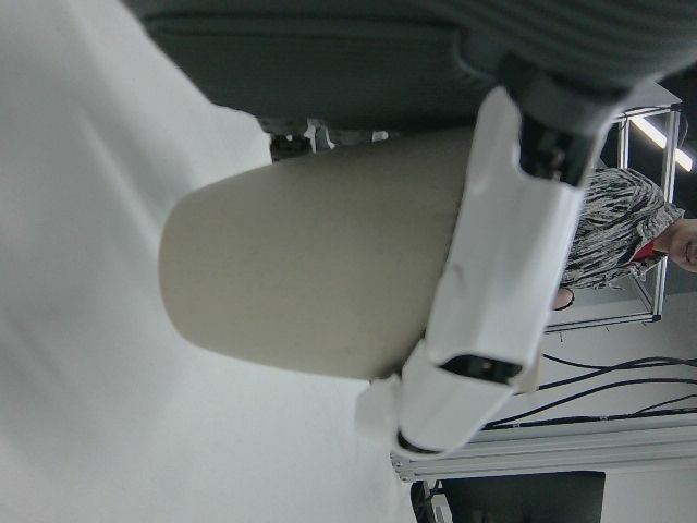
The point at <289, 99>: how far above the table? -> Around 11.4cm.
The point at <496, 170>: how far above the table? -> Around 14.9cm.
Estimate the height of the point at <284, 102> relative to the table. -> Around 11.2cm.
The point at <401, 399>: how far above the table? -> Around 12.4cm.
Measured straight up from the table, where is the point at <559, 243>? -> Around 15.6cm.
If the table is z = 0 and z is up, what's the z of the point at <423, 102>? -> Around 13.9cm.
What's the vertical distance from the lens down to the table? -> Around 14.2cm.
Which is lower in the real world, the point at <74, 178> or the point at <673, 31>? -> The point at <74, 178>.
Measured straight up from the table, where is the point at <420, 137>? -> Around 13.6cm.
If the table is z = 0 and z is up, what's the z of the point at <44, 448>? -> Around 0.0cm.
